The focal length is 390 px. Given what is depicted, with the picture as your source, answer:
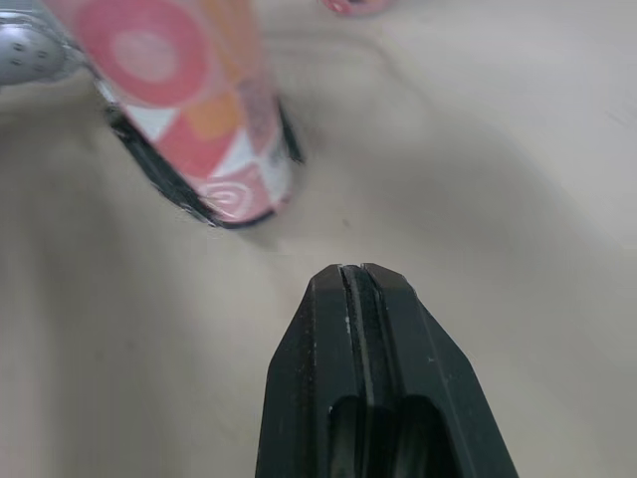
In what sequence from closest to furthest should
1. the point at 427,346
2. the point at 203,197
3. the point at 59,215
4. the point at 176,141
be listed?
the point at 427,346
the point at 176,141
the point at 203,197
the point at 59,215

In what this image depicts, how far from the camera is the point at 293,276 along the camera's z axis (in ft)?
0.673

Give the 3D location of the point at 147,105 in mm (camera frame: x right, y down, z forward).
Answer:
(-59, -47, 132)

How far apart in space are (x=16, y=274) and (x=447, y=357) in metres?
0.258

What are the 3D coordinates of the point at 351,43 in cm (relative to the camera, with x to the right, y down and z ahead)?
(2.4, -14.5, 28.3)

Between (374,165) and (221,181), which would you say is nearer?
(221,181)

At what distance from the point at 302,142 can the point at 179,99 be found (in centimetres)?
12.0

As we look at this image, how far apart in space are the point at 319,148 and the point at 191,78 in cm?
12.2

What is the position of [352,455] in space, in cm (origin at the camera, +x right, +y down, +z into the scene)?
(0.5, 3.4, 6.2)

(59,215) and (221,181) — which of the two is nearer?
(221,181)

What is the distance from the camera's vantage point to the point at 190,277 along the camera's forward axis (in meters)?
0.212

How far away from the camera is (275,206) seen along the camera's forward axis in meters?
0.218

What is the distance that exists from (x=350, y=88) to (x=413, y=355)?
9.23 inches

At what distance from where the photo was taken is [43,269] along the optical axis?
228 millimetres

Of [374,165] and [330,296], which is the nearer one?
[330,296]

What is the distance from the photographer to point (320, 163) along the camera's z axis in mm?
237

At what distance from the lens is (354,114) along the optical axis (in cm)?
25.2

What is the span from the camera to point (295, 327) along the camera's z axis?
2.94 inches

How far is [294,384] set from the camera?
0.062m

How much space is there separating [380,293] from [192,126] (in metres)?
0.106

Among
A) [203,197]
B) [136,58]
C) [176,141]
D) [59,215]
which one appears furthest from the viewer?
[59,215]

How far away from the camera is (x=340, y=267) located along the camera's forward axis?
0.085 metres

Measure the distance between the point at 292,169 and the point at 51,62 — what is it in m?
0.177
